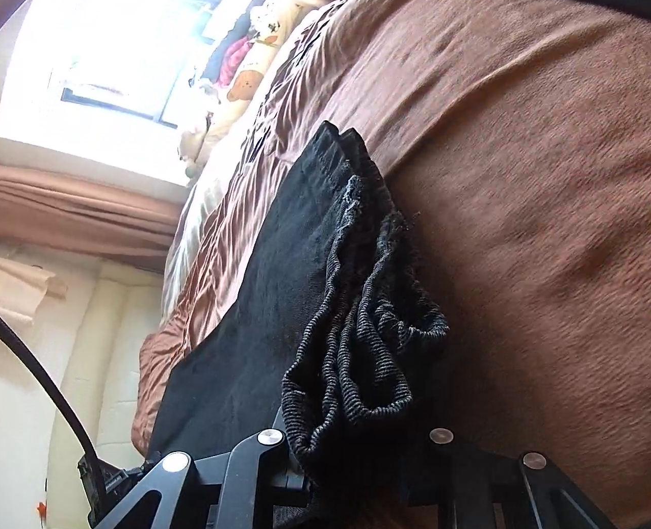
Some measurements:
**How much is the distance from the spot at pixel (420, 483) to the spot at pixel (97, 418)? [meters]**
1.376

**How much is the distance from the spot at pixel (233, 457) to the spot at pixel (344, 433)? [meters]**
0.032

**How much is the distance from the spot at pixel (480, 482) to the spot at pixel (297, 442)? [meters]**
0.047

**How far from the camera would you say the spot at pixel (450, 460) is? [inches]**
2.5

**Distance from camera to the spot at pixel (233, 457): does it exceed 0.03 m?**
yep

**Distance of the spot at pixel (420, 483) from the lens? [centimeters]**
6.0

